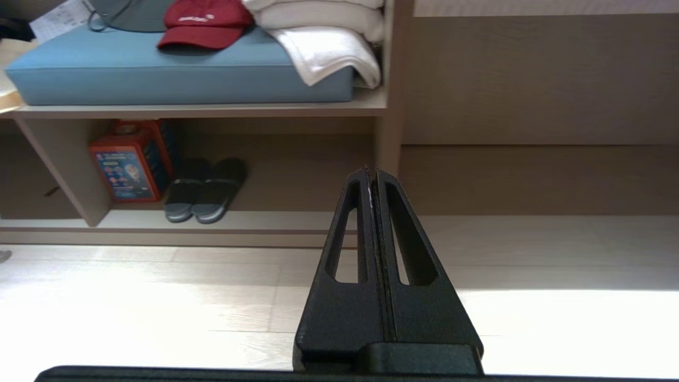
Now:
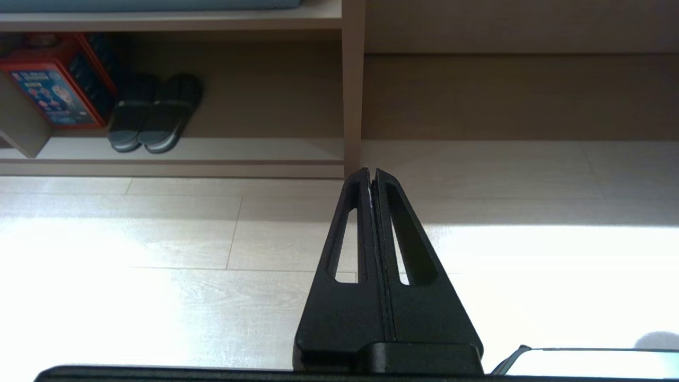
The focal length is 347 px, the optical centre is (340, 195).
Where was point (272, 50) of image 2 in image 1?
[307, 141]
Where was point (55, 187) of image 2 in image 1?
[107, 254]
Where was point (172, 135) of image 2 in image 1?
[221, 207]
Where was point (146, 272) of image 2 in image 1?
[189, 334]
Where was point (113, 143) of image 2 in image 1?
[168, 214]
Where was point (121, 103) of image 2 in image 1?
[177, 181]
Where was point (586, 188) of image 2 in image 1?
[600, 256]
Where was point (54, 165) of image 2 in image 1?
[112, 234]
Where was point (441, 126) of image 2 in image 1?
[458, 204]
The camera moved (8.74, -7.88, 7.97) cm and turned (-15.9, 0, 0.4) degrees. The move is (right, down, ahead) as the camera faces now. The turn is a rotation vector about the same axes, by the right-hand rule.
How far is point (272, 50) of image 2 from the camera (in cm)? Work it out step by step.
In image 1: (307, 141)
Lens distortion: small
With the camera's turn undone = (307, 141) rotated by (15.9, 0, -0.4) degrees = (303, 35)
Shift in x = 303 - 272 = 31 px
Pixels from centre = 303 - 340 = -37 px
Depth = (focal length * move right - pixels from centre * move ahead) / shift = (347 * 8.74 - (-37) * 7.97) / 31 = (3032.78 - (-294.89)) / 31 = 3327.67 / 31 = 107.3 cm
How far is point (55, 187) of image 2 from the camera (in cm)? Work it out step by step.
In image 1: (107, 254)
Lens distortion: small
With the camera's turn undone = (107, 254) rotated by (15.9, 0, -0.4) degrees = (109, 159)
Shift in x = 109 - 55 = 54 px
Pixels from centre = 109 - 340 = -231 px
Depth = (focal length * move right - pixels from centre * move ahead) / shift = (347 * 8.74 - (-231) * 7.97) / 54 = (3032.78 - (-1841.07)) / 54 = 4873.85 / 54 = 90.3 cm
